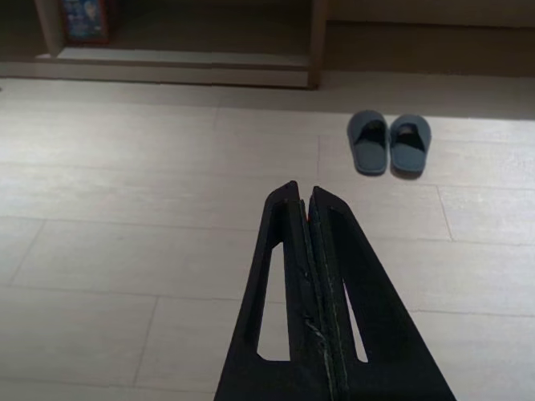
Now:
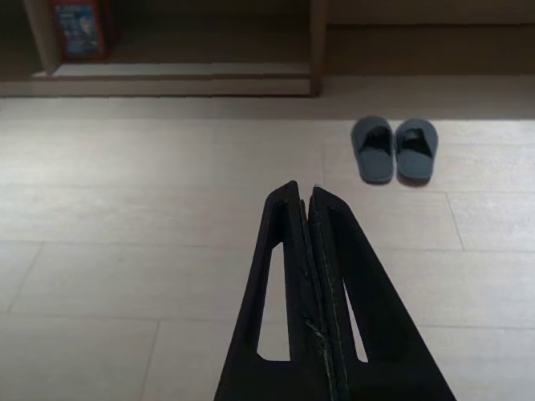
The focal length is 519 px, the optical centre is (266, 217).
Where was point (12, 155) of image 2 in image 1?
[14, 135]
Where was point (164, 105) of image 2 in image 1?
[164, 92]
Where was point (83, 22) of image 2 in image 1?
[88, 6]
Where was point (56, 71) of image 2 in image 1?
[59, 54]
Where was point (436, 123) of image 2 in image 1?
[430, 119]
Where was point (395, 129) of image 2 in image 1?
[390, 123]
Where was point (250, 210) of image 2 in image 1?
[247, 196]
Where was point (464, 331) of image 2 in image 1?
[450, 316]
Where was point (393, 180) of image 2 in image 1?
[386, 172]
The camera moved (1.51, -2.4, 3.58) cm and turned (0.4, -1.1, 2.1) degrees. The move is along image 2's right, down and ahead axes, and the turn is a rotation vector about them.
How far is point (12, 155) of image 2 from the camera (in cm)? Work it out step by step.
Match in image 1: (14, 135)
Lens distortion: small
With the camera's turn undone = (14, 135) rotated by (-0.4, 1.1, -2.1) degrees = (24, 148)
Parallax in x = 24 - 12 = 12 px
Pixels from centre = 24 - 266 = -242 px
Depth = (focal length * move right - pixels from centre * move ahead) / parallax = (519 * 1.51 - (-242) * 3.58) / 12 = (783.69 - (-866.36)) / 12 = 1650.05 / 12 = 137.5 cm
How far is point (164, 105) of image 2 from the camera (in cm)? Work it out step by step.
Match in image 1: (164, 92)
Lens distortion: small
With the camera's turn undone = (164, 92) rotated by (-0.4, 1.1, -2.1) degrees = (170, 100)
Parallax in x = 170 - 164 = 6 px, too small to triangulate
Depth: about 155.7 cm
